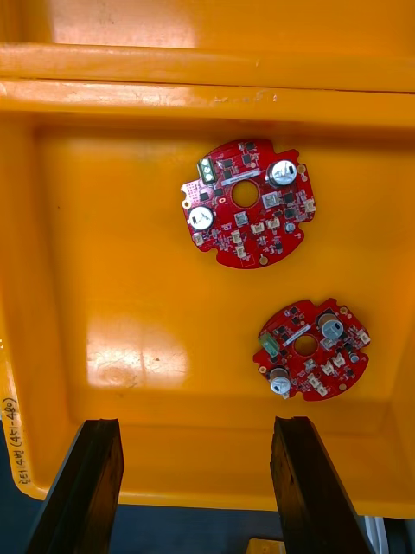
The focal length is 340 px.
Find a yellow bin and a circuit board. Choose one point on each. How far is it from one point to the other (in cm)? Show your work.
Yellow bin: pixel (101, 281), depth ≈ 27.5 cm
Circuit board: pixel (284, 191), depth ≈ 23.8 cm
Offset in the image plane ≈ 15.3 cm
Depth offset = 27.5 - 23.8 = 3.7 cm
Total distance = sqrt(offset in the image plane^2 + depth offset^2) = sqrt(15.3^2 + 3.7^2) = 15.7 cm
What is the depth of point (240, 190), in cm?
24.3
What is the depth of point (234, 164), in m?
0.238
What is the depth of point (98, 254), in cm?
26.7
